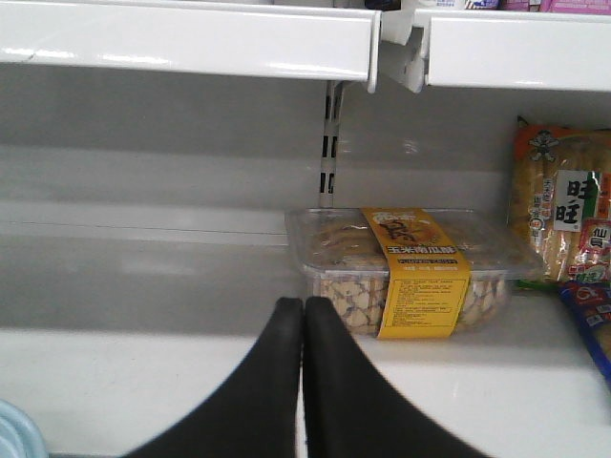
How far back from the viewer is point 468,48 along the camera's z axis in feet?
0.650

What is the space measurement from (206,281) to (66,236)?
235 millimetres

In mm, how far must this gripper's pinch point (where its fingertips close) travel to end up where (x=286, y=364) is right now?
36

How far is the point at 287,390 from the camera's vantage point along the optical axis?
7.6 cm

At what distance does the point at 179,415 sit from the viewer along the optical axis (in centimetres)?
37.2

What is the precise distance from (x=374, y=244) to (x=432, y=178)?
19.5 cm

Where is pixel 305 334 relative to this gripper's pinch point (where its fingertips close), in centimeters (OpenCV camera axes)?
(0.0, -0.5, -2.3)

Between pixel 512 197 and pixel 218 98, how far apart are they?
38.1 centimetres

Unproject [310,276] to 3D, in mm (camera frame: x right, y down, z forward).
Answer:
(6, 60, 434)

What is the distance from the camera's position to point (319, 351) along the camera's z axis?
90 millimetres

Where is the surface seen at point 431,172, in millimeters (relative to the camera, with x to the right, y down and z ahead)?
(163, -51, 610)

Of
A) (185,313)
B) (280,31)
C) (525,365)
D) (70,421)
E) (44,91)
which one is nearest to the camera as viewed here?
(280,31)

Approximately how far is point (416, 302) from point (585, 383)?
0.163 m

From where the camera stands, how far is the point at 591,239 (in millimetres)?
550

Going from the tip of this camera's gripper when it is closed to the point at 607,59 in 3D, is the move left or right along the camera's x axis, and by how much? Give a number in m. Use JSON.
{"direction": "right", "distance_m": 0.127}

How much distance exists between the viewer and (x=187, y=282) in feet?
1.819

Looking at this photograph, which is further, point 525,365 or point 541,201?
point 541,201

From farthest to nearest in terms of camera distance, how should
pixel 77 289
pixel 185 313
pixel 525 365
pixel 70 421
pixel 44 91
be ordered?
pixel 44 91 > pixel 77 289 > pixel 185 313 > pixel 525 365 > pixel 70 421

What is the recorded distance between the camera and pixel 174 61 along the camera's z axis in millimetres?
218

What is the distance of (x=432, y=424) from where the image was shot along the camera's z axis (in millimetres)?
67

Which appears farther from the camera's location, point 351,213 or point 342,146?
point 342,146

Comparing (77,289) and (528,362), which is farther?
(77,289)

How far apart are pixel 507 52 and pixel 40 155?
0.596m

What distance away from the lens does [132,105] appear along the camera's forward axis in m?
0.588

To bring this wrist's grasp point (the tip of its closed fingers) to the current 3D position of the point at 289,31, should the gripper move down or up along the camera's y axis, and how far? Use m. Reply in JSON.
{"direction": "up", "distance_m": 0.112}

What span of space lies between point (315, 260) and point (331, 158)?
20.3cm

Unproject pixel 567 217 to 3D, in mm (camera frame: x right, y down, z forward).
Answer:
(304, 7, 551)
